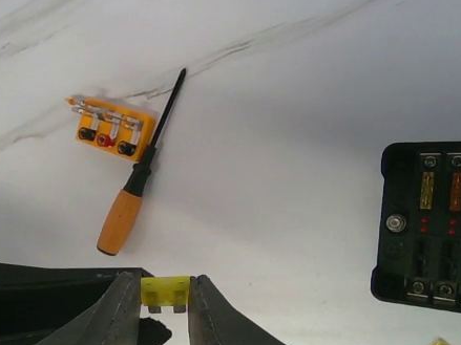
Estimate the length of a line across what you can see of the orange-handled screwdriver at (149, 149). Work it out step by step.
Real size ≈ 16.2 cm
Endpoints: (106, 254), (184, 68)
Size in the image = sqrt((184 - 106)^2 + (254 - 68)^2) = 202 px
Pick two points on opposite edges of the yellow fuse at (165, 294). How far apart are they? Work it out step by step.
Real size ≈ 1.0 cm
Endpoints: (165, 277), (165, 305)
Size in the image = 305 - 277 = 28 px
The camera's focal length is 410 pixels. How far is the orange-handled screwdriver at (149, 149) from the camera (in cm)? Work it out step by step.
Distance from the camera = focal length * real size / size in the image = 410 * 16.2 / 202 = 32.9 cm
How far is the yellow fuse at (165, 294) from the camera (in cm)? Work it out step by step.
Distance from the camera = focal length * real size / size in the image = 410 * 1.0 / 28 = 14.6 cm
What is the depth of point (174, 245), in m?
0.332
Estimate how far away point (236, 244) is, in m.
0.303
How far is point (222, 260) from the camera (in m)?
0.310
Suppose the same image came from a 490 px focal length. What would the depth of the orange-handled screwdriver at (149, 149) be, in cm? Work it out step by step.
Distance from the camera = focal length * real size / size in the image = 490 * 16.2 / 202 = 39.3 cm
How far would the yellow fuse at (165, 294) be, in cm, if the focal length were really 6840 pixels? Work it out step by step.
Distance from the camera = focal length * real size / size in the image = 6840 * 1.0 / 28 = 244.3 cm
